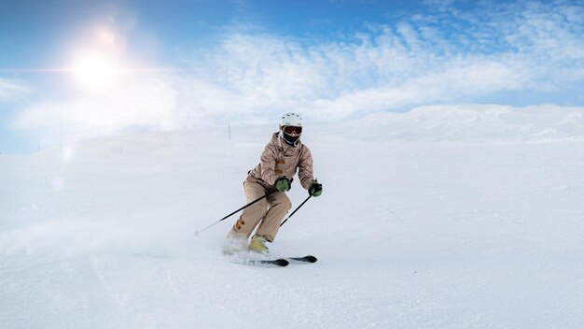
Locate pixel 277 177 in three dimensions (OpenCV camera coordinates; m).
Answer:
(-0.16, 0.14, 4.77)

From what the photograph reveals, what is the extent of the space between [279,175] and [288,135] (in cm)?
48

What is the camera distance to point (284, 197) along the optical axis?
16.4ft

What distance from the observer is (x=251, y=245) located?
4.66m

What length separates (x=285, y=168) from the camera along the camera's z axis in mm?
4914

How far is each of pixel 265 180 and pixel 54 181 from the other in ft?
31.2

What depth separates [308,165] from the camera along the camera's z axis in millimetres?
4980

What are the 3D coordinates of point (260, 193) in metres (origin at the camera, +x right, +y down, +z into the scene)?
(-0.36, 0.34, 5.02)

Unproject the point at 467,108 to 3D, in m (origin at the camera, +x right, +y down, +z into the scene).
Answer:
(12.78, -4.03, 31.55)

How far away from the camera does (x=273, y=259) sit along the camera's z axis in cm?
452

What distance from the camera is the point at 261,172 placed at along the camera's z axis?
192 inches

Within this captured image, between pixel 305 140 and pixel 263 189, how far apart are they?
20354mm

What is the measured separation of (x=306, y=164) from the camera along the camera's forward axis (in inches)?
196

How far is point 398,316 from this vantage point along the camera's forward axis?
276 centimetres

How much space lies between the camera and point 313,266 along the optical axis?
4.17 metres

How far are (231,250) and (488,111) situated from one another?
96.2 feet
